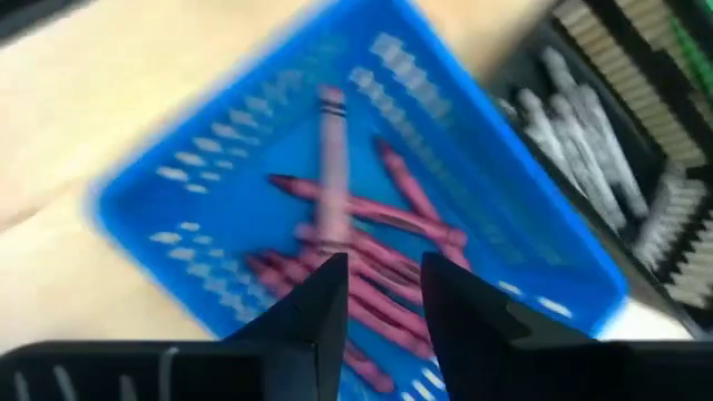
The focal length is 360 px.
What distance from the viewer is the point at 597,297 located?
5.62 inches

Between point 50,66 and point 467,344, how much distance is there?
177 millimetres

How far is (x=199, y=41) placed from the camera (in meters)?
0.154

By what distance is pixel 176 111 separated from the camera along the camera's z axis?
15.1cm

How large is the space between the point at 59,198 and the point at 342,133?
0.117 metres

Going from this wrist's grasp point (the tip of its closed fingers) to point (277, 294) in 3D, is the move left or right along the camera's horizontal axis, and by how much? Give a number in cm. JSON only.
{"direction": "left", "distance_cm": 4.3}

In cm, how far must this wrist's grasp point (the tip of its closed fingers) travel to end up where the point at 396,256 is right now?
6.0

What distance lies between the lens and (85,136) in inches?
5.60

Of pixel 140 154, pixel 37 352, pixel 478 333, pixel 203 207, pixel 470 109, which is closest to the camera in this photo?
pixel 37 352

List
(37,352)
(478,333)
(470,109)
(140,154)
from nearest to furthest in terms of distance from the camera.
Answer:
1. (37,352)
2. (478,333)
3. (140,154)
4. (470,109)

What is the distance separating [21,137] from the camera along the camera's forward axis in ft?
0.448

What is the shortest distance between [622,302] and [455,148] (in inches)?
3.44

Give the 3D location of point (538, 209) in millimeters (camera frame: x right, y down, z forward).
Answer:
(73, 3, 142)

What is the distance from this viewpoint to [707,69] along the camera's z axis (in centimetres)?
16.8

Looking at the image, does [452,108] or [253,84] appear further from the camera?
[452,108]

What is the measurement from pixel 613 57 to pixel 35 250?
27.9cm

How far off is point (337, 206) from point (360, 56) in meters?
0.064

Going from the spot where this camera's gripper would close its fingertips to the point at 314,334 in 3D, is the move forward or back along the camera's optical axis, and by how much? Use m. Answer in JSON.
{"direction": "back", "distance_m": 0.050}

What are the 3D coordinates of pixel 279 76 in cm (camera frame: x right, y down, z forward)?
(-2.4, -4.1, 11.7)

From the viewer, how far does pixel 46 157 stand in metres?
0.139

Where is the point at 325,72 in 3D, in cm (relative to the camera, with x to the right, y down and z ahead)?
(-1.2, -5.2, 14.6)

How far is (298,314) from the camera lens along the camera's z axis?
0.218 feet

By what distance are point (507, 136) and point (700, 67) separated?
0.124 m

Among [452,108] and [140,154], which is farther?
[452,108]

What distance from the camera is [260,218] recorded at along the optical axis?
0.157 m

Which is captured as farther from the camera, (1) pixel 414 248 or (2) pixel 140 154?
(1) pixel 414 248

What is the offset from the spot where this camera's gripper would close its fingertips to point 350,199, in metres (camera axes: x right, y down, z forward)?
(-0.012, -0.019, 0.056)
